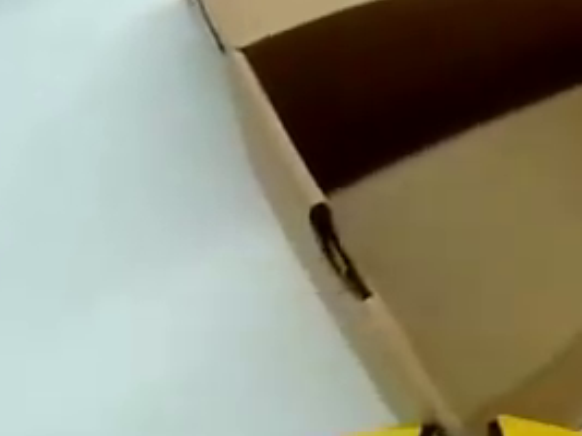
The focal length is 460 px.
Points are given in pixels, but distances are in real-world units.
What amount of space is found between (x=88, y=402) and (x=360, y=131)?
0.608 feet

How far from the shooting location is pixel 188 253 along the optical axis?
0.706ft

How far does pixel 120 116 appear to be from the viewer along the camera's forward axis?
9.74 inches

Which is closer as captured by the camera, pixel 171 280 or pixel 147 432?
pixel 147 432

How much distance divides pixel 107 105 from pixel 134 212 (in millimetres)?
72

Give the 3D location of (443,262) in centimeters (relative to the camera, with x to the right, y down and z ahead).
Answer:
(6.9, 2.1, 20.1)

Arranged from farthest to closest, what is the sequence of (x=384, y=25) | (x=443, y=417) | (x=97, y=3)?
(x=97, y=3)
(x=384, y=25)
(x=443, y=417)

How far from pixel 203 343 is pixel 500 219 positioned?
6.01 inches

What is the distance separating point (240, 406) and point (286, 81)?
0.437 ft

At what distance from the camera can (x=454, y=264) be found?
0.657ft

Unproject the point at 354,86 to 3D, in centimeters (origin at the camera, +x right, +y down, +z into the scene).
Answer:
(2.5, -5.6, 19.0)

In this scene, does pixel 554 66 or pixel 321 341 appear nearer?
pixel 321 341

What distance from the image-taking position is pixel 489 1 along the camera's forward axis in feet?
0.567

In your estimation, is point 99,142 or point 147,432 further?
point 99,142

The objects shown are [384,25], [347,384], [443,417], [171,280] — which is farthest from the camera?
[171,280]

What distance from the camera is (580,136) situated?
0.224 meters

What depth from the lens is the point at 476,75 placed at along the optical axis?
216 mm

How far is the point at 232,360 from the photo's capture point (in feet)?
0.644

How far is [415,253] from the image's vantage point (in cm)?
20.4

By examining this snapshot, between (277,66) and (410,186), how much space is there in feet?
0.305

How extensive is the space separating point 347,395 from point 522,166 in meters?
0.146

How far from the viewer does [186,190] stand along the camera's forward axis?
227 millimetres

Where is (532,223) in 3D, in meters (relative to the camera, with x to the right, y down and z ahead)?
(0.119, 0.003, 0.205)
